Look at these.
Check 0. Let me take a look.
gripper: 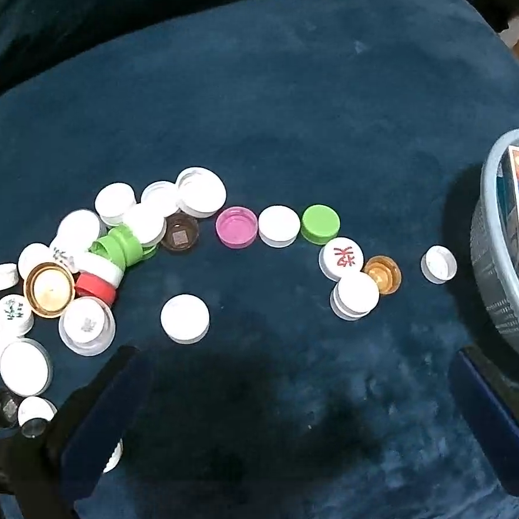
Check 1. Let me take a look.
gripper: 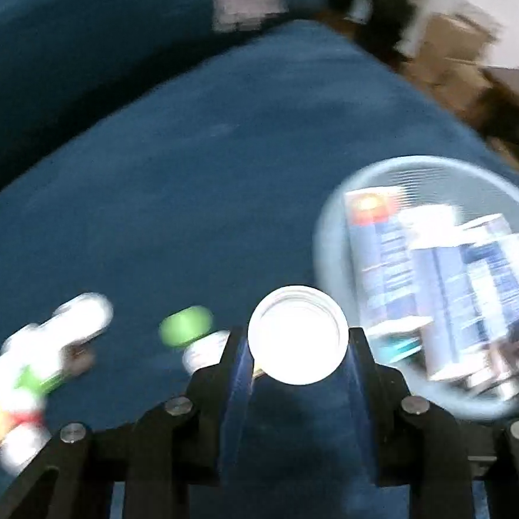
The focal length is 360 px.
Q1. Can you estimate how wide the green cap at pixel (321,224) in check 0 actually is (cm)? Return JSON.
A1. {"answer_cm": 3.0}

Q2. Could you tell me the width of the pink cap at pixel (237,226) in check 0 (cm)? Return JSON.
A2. {"answer_cm": 3.2}

